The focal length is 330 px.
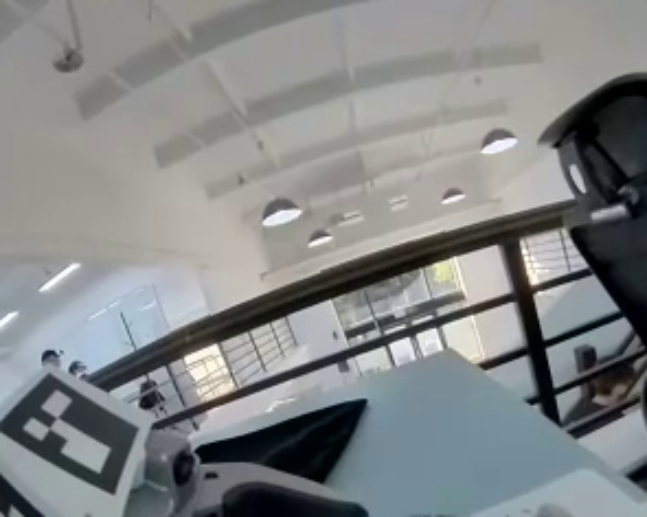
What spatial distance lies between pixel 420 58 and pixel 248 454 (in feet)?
16.245

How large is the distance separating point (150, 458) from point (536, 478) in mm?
266

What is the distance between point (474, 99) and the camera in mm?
4814

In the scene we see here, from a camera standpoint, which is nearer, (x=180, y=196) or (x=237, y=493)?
(x=237, y=493)

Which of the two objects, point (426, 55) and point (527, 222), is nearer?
point (527, 222)

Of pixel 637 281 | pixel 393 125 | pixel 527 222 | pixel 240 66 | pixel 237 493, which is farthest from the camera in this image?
pixel 393 125

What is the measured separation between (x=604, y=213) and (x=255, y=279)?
21.967 feet

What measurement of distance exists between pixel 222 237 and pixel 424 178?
3777 millimetres

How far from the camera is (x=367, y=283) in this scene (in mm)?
922

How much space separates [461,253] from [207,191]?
5513 mm

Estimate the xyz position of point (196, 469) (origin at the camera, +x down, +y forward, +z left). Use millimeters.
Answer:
(107, 161, 76)

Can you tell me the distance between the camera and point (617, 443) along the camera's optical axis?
764 millimetres

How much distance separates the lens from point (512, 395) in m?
0.341

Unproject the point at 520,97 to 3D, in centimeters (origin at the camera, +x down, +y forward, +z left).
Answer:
(-290.2, 486.4, -301.8)

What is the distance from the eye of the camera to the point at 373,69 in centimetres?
430.7

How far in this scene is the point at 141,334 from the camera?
548.5 centimetres

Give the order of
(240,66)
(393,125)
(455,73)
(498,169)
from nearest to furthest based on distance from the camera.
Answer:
(240,66) < (455,73) < (393,125) < (498,169)

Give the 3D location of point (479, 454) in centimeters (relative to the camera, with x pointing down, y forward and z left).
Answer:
(18.6, 25.3, -14.1)

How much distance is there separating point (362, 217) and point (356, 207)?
24.5 cm

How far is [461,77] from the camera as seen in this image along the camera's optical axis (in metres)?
4.410

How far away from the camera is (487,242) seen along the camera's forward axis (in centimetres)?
86.7

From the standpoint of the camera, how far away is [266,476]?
0.621 ft
